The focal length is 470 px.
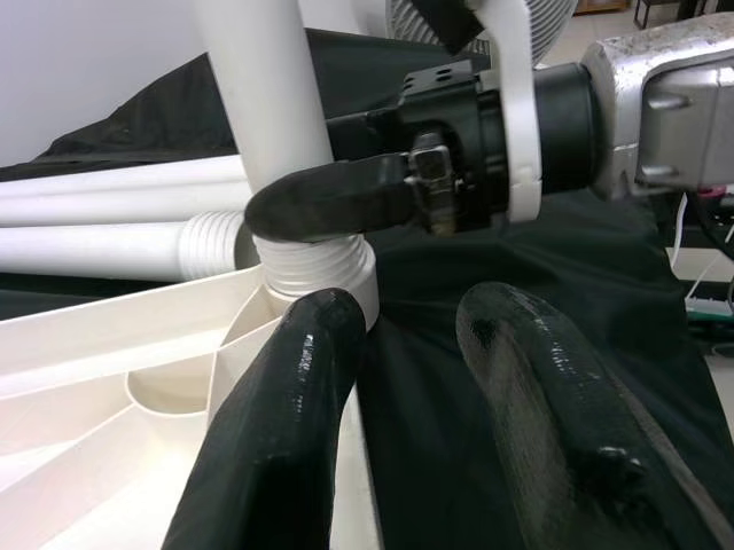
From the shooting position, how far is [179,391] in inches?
7.30

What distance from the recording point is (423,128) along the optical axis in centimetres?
15.7

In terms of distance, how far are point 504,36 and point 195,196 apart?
212 mm

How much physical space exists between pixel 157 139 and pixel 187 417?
0.392 meters

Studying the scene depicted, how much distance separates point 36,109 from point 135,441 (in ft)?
1.582

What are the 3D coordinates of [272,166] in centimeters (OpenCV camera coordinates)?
(-3.6, -4.0, 17.2)

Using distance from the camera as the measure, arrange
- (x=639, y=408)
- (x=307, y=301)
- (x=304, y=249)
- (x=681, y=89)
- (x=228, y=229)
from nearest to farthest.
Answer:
(x=639, y=408), (x=307, y=301), (x=681, y=89), (x=304, y=249), (x=228, y=229)

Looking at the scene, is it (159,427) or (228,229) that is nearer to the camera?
(159,427)

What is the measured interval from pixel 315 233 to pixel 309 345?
0.103 meters

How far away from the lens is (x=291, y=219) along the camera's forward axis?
0.171 metres

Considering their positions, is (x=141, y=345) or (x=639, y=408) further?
(x=141, y=345)

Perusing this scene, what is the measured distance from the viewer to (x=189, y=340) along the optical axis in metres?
0.225

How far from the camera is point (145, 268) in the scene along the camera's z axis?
253mm

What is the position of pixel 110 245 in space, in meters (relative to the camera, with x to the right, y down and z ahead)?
(-0.144, -0.016, 0.259)

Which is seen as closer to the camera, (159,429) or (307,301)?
(307,301)

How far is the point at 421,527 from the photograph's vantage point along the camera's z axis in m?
0.154

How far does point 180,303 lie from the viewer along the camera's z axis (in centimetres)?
22.3

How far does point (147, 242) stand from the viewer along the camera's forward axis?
0.829ft

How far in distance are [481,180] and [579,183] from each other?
38mm

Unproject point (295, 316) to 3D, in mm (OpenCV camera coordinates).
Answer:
(-14, 8, 85)

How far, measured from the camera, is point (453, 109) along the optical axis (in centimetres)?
15.2

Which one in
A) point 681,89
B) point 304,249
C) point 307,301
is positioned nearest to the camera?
point 307,301

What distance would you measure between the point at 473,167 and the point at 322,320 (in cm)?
9.2
